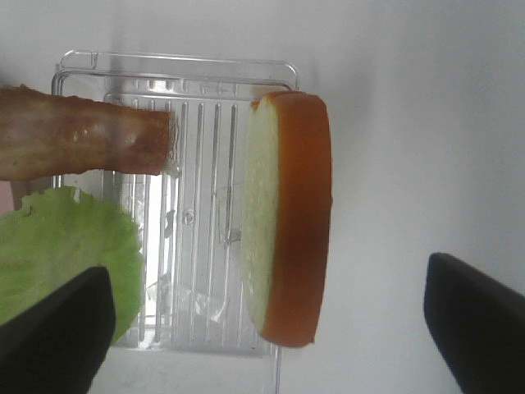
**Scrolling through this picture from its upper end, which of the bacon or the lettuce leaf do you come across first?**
the bacon

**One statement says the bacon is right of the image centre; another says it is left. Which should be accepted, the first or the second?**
the second

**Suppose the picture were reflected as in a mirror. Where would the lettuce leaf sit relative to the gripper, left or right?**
right

